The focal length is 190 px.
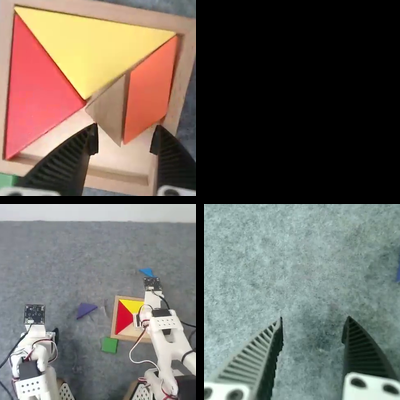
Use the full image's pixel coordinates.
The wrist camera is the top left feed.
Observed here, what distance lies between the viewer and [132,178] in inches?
5.35

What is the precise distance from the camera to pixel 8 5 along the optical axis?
0.391ft

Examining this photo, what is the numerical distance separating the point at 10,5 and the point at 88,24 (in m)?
0.05

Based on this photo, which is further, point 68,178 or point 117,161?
point 117,161

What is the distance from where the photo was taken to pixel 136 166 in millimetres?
137

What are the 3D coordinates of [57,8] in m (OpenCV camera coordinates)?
(-0.023, -0.052, 0.116)

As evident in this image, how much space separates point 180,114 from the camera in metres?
0.13

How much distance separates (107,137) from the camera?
0.444 feet

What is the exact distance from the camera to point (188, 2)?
11.5 centimetres

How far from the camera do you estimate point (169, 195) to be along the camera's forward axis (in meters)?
0.07

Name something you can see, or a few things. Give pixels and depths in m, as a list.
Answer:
- wooden tray (186, 82): 0.116 m
- red triangle (37, 90): 0.126 m

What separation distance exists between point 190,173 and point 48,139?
0.10 metres

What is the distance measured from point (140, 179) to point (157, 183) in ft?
0.20

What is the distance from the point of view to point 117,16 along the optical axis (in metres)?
0.11

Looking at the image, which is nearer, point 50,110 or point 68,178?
point 68,178

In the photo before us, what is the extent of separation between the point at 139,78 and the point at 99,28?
0.04m

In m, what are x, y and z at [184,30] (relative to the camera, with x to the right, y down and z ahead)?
(0.050, -0.039, 0.110)

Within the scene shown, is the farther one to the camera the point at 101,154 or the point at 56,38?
the point at 101,154
